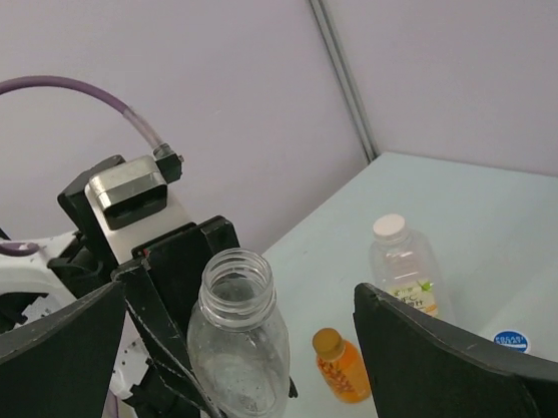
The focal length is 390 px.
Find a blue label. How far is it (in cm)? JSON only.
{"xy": [514, 340], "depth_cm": 32.9}
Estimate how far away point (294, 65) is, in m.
0.918
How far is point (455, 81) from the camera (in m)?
0.744
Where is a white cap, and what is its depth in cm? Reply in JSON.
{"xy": [390, 228], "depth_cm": 46.7}
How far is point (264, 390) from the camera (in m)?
0.202
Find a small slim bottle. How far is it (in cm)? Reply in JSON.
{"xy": [341, 363], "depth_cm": 52.4}
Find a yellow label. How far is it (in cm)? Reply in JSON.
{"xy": [416, 293], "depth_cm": 48.1}
